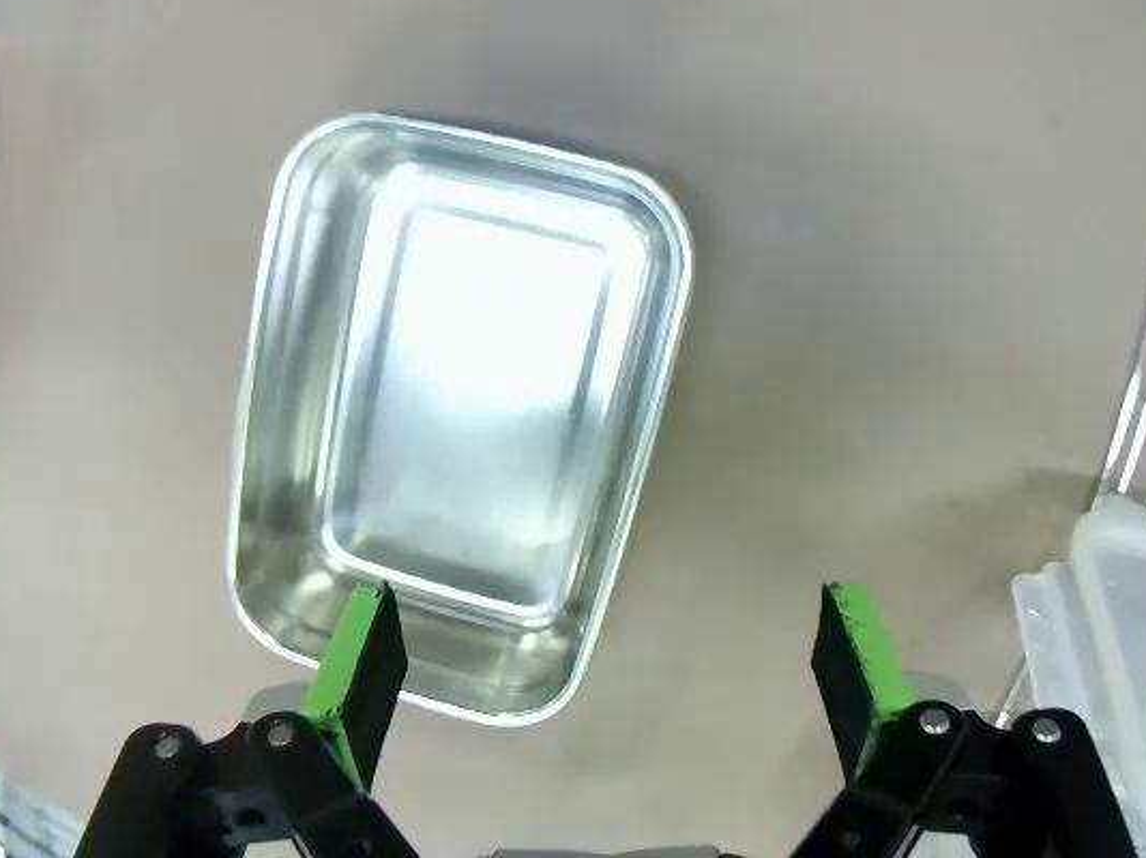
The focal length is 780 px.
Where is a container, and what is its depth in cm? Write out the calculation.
Pixel: (468, 305)
Opposite edges: (245, 370), (646, 464)
Apparent span = √((646 - 245)² + (464 - 370)²) = 412 px
Physical span ≈ 13.7 cm
Depth = focal length · physical span / apparent span = 780 · 13.7 / 412 = 25.9 cm
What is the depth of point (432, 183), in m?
0.267
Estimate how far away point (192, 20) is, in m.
0.266
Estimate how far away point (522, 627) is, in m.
0.293
